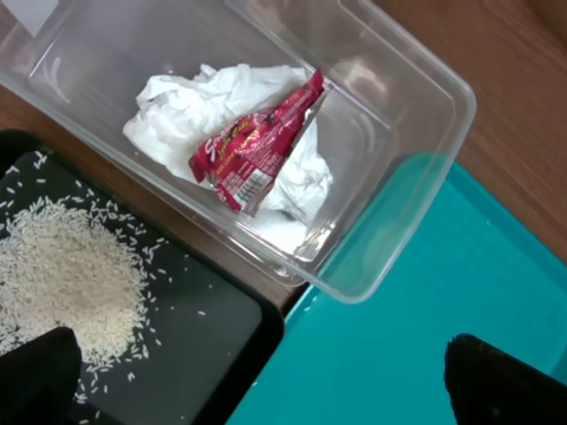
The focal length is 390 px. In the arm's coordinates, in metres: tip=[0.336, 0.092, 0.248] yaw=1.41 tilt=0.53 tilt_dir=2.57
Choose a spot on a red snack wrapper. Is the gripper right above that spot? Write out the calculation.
Red snack wrapper: pixel (258, 149)
Going straight down, the gripper lands at: (198, 259)
Offset right in the image ≈ 0.043 m
Offset up in the image ≈ 0.091 m
Image right, in the arm's axes = (cos(yaw), sin(yaw)) = (cos(1.41), sin(1.41)) = (0.160, 0.987)
Image up, in the arm's axes = (-sin(yaw), cos(yaw)) = (-0.987, 0.160)
Move = offset right × image right + offset up × image up = 0.043 × (0.160, 0.987) + 0.091 × (-0.987, 0.160) = (-0.083, 0.057) m
New position = tip + move = (0.336, 0.092) + (-0.083, 0.057) = (0.253, 0.149) m
Length of the move = √((-0.083)² + 0.057²) = 0.101 m
Lined up (within 0.02 m)? 0.101 ≥ 0.02, so no
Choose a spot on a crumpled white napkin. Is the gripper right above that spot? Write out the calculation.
Crumpled white napkin: pixel (181, 106)
Going straight down, the gripper lands at: (198, 259)
Offset right in the image ≈ -0.017 m
Offset up in the image ≈ 0.124 m
Image right, in the arm's axes = (cos(yaw), sin(yaw)) = (cos(1.41), sin(1.41)) = (0.160, 0.987)
Image up, in the arm's axes = (-sin(yaw), cos(yaw)) = (-0.987, 0.160)
Move = offset right × image right + offset up × image up = -0.017 × (0.160, 0.987) + 0.124 × (-0.987, 0.160) = (-0.125, 0.003) m
New position = tip + move = (0.336, 0.092) + (-0.125, 0.003) = (0.211, 0.095) m
Length of the move = √((-0.125)² + 0.003²) = 0.125 m
Lined up (within 0.02 m)? 0.125 ≥ 0.02, so no
